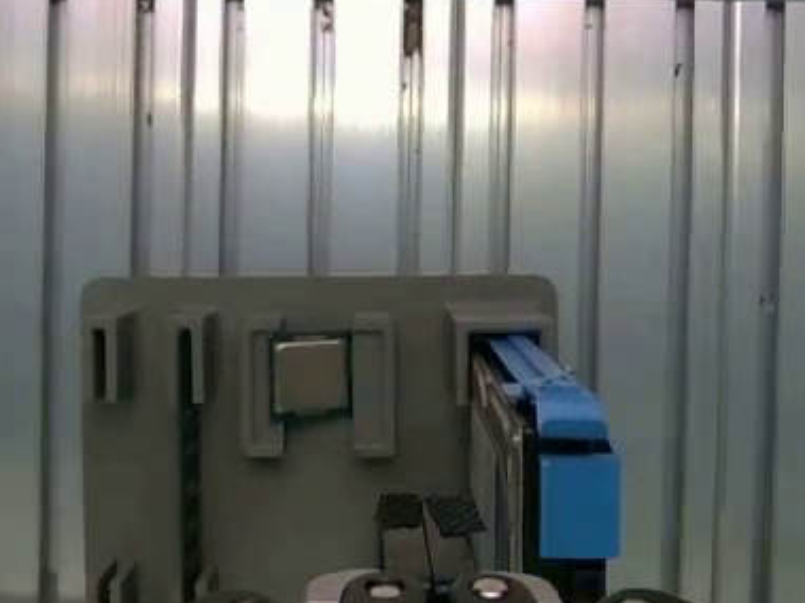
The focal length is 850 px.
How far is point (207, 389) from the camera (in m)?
0.351
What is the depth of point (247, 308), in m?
0.366
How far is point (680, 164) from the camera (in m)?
0.374
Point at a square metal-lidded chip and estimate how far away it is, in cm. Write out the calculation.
Position in the image: (309, 364)
Edges: (310, 338), (310, 415)
Size in the image = 415 - 338 = 77 px
Real size ~ 3.2 cm
Depth = focal length * real size / size in the image = 850 * 3.2 / 77 = 35.3 cm
